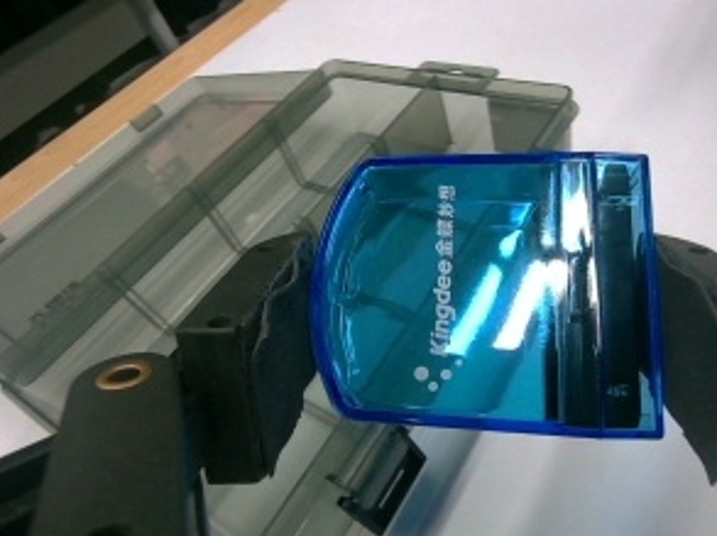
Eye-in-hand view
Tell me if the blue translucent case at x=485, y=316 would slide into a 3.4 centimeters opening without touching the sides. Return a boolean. False
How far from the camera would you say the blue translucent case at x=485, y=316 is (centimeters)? 9.5 centimeters.
